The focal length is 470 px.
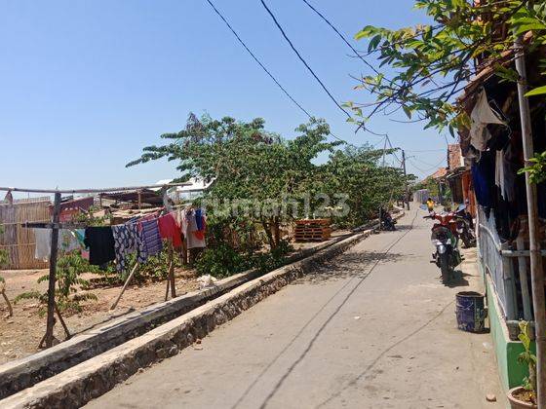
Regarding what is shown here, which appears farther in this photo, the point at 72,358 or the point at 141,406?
the point at 72,358

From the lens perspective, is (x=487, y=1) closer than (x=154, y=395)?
Yes

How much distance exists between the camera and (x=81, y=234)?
381 inches

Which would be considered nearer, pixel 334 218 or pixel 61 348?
pixel 61 348

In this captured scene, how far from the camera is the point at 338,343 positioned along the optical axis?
251 inches

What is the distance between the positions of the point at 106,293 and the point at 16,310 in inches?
79.1

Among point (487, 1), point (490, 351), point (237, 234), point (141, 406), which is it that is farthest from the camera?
point (237, 234)

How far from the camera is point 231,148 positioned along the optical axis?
1369cm

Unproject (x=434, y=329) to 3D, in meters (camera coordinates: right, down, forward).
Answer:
(2.26, 1.75, 6.72)

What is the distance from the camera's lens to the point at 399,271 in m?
12.1

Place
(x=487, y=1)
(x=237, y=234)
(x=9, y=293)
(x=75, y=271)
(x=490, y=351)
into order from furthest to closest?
(x=237, y=234) > (x=9, y=293) > (x=75, y=271) > (x=490, y=351) > (x=487, y=1)

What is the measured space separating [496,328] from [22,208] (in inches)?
663

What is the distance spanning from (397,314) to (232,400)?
12.9 feet

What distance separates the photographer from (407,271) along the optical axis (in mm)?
12040

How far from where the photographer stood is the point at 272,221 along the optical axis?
549 inches

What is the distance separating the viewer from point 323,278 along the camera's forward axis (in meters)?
11.8

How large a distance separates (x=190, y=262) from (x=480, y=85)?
11.6 m

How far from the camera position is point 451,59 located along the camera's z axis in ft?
9.87

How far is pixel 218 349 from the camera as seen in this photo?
21.5 feet

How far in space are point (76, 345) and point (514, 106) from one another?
5.78m

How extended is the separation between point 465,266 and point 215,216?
646cm

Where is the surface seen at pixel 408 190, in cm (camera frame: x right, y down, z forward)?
(1621, -170, 5764)

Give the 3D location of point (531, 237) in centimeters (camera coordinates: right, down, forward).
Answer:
(181, 23, 338)
